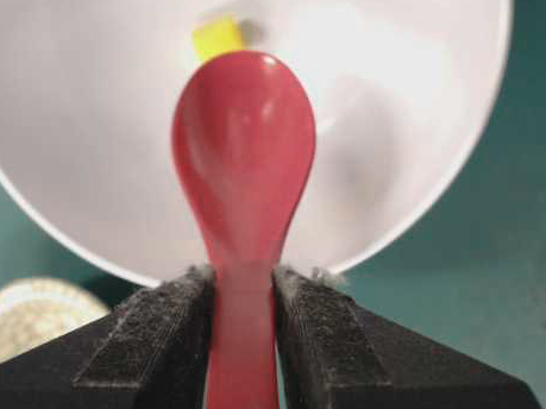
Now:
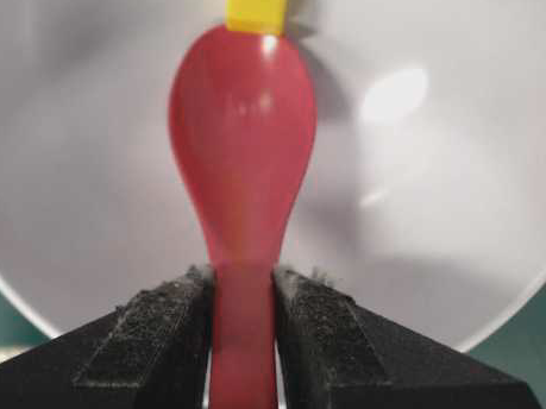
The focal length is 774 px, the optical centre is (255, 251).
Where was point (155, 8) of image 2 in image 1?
out of view
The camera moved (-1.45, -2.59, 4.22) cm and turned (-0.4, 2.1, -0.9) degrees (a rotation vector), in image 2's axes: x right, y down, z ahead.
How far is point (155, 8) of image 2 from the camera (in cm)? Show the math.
Match in image 1: out of view, so can't triangulate
Estimated depth ≈ 20.4 cm
